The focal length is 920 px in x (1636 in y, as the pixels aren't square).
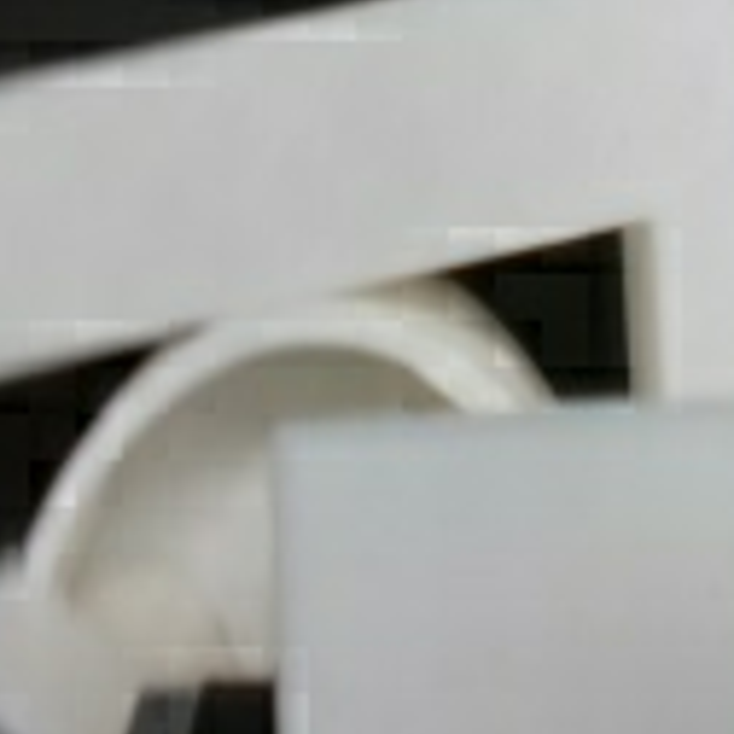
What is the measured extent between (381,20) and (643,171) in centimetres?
3.5

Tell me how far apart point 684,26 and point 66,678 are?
3.94 inches

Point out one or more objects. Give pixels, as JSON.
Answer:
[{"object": "leg block", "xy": [544, 672]}]

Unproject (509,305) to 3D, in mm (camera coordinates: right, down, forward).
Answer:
(23, -6, 148)

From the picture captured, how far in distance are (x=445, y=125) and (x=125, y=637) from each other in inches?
2.77

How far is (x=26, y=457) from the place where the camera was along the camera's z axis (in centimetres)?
16.0

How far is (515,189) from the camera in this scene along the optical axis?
0.117 m

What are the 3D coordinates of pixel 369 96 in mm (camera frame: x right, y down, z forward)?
(0, -19, 117)

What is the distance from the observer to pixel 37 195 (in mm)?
123

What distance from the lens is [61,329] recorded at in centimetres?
12.5

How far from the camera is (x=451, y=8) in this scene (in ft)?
0.375

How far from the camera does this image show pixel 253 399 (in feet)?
0.474

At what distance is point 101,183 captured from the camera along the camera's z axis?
122 millimetres

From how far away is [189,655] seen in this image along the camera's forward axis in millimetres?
153

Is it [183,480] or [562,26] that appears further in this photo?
[183,480]

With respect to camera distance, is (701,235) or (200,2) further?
(200,2)

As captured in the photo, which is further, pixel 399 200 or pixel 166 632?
pixel 166 632

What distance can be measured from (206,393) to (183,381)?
1.7 cm
